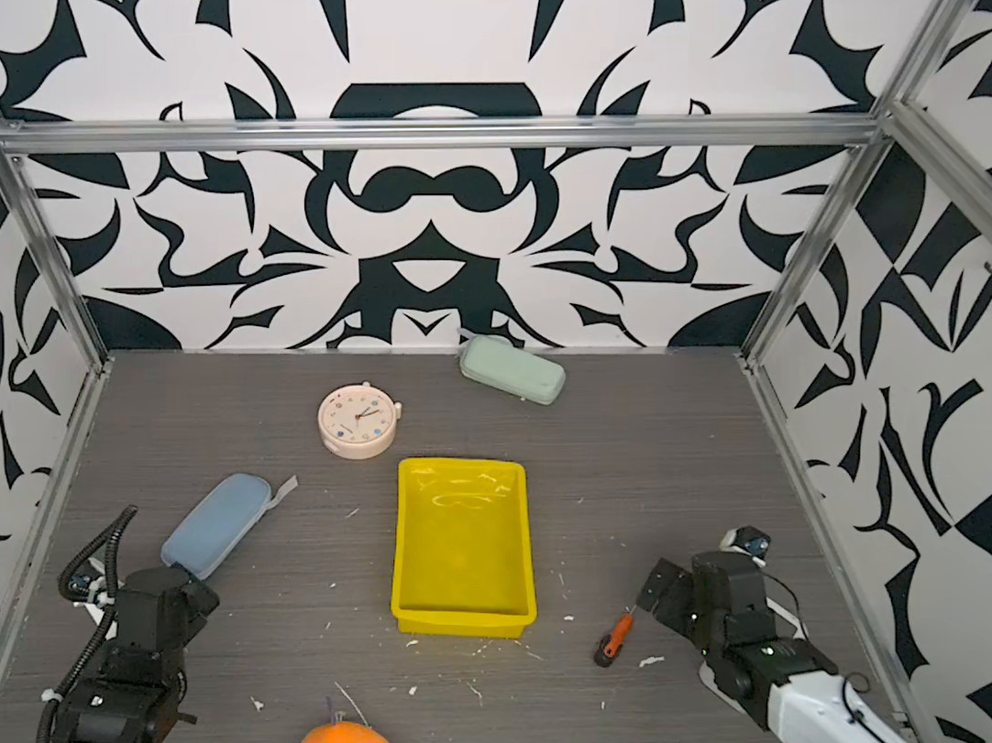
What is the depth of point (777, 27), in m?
0.867
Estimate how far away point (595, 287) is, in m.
1.173
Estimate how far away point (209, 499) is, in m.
1.029
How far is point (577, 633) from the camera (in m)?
0.911
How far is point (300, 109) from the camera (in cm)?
94.8
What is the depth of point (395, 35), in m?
0.877
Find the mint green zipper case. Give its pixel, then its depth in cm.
(537, 378), 117.4 cm
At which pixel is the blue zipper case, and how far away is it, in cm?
(218, 526), 98.6 cm
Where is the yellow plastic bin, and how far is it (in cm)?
(463, 552), 99.4 cm
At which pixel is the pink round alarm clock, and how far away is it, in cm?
(358, 421), 110.2 cm
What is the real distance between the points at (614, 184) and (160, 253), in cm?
71.6
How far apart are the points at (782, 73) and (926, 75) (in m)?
0.168
